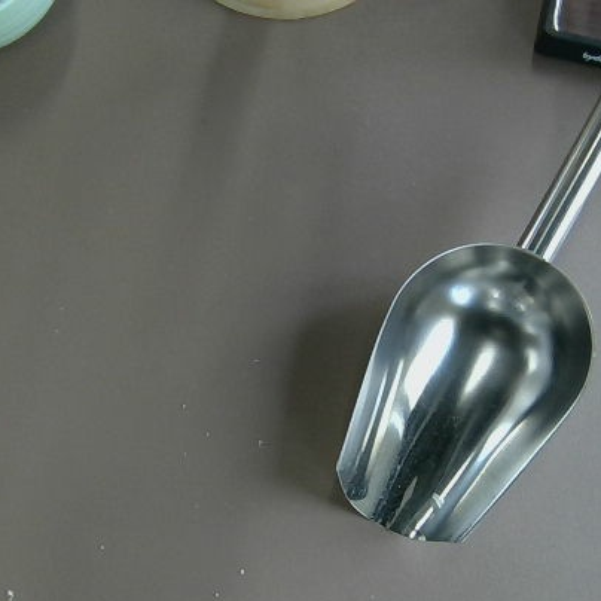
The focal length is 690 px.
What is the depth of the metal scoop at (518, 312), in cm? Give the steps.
Real span ≈ 8.5 cm
Opposite edges: (420, 268), (590, 344)
Span in the image = √((590 - 420)² + (344 - 268)²) = 186 px
Distance = focal length × real span / span in the image = 690 × 8.5 / 186 = 31.5 cm
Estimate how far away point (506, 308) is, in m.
0.334
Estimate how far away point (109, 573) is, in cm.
33.7
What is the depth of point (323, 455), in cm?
34.8
